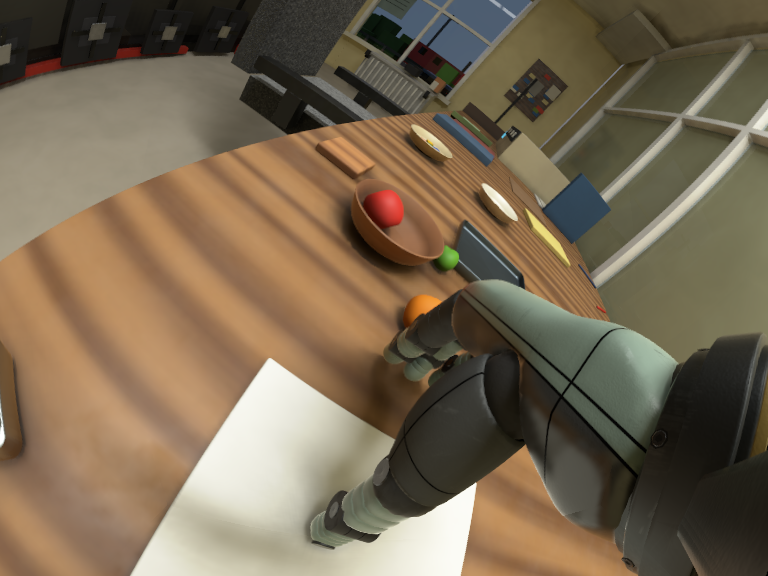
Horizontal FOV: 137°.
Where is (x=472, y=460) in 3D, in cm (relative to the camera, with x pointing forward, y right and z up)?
(8.3, 2.6, -5.1)

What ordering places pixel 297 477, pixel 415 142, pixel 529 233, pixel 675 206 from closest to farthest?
pixel 297 477 < pixel 415 142 < pixel 529 233 < pixel 675 206

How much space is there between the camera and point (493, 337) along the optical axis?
103 millimetres

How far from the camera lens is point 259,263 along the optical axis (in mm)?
246

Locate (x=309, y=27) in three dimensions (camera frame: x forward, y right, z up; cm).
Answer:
(97.1, -30.1, 105.3)

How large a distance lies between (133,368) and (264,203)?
0.200 m

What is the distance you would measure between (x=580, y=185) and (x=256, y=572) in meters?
1.745

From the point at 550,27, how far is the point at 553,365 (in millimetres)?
5167

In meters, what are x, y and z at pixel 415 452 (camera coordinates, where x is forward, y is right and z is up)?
(0.092, 0.010, -0.052)

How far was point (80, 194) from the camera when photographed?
821 millimetres

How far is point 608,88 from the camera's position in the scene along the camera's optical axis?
2974mm

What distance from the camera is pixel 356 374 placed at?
9.41 inches

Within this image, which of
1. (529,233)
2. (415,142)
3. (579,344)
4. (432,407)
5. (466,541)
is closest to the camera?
(579,344)

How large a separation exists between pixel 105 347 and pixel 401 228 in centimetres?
34.2

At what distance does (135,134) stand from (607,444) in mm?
1900

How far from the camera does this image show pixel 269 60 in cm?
82.5

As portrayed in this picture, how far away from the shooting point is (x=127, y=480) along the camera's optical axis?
0.342 feet

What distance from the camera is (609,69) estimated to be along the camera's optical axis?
2.974 m

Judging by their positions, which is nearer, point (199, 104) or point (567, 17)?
point (199, 104)

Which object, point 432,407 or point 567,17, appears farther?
point 567,17

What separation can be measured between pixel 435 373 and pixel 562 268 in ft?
2.998

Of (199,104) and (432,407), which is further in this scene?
(199,104)

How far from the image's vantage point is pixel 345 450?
7.47 inches
